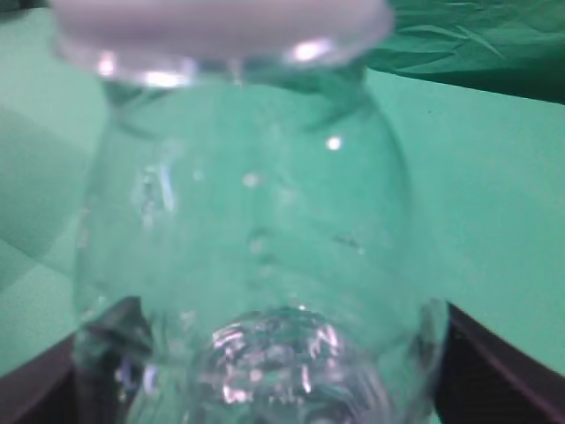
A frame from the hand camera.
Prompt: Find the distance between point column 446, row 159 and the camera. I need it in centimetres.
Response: about 32.1 cm

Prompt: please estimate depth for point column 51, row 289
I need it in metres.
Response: about 0.240 m

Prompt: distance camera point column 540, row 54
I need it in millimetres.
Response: about 389 mm

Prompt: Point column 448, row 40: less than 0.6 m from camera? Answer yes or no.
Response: yes

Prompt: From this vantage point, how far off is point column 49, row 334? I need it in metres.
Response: about 0.216 m

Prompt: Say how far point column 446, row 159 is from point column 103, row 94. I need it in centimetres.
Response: about 34.6 cm

